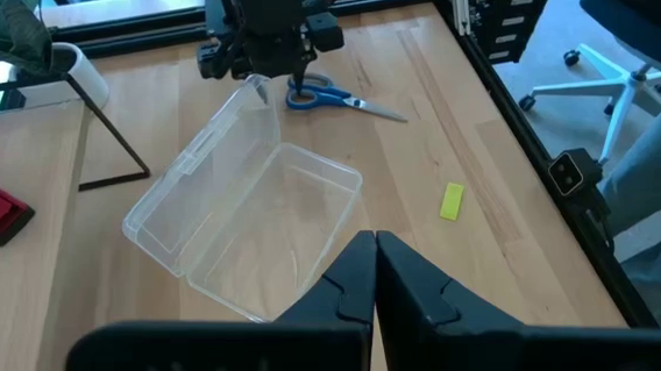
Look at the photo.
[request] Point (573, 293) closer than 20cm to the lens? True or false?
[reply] False
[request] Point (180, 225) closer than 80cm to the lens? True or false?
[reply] True
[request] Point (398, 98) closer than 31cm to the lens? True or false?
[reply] False
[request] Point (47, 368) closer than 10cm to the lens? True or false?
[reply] False
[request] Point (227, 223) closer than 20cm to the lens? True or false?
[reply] False
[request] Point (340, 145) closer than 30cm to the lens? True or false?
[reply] False
